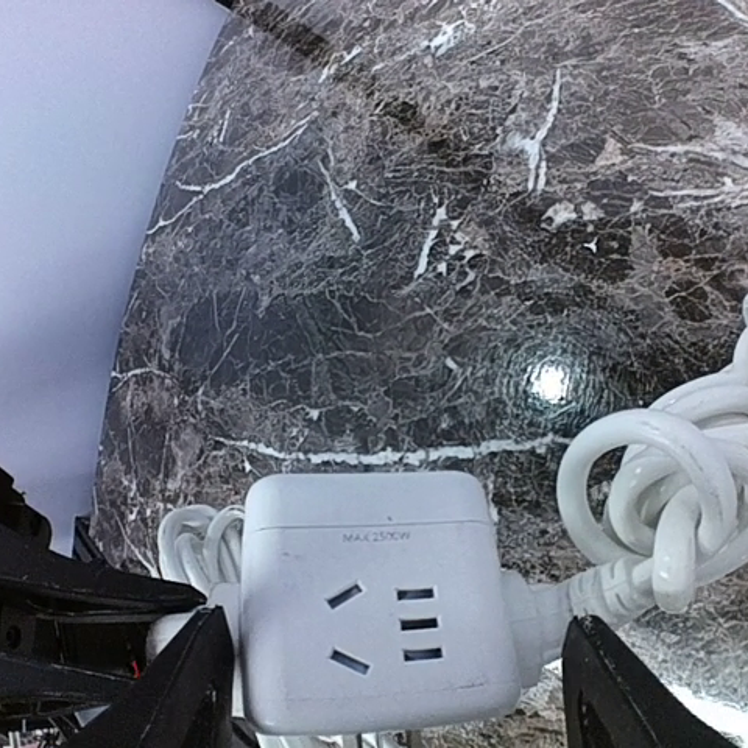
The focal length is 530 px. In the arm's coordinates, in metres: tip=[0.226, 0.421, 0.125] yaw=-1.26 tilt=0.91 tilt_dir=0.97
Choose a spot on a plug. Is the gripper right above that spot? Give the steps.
Plug: at (376, 630)
Spot straight below the gripper: (417, 646)
Gap right in the picture ≈ -0.006 m
Gap up in the picture ≈ 0.003 m
Picture right, in the arm's axes = (cos(yaw), sin(yaw)) = (cos(-1.26), sin(-1.26)) = (0.306, -0.952)
Picture up, in the arm's axes = (-sin(yaw), cos(yaw)) = (0.952, 0.306)
Move = gap right · picture right + gap up · picture up = -0.006 · (0.306, -0.952) + 0.003 · (0.952, 0.306) = (0.001, 0.007) m
New position = tip + move = (0.226, 0.421) + (0.001, 0.007) = (0.227, 0.428) m
Length of the move = √(0.001² + 0.007²) = 0.007 m
Lined up (within 0.02 m)? 0.007 < 0.02, so yes
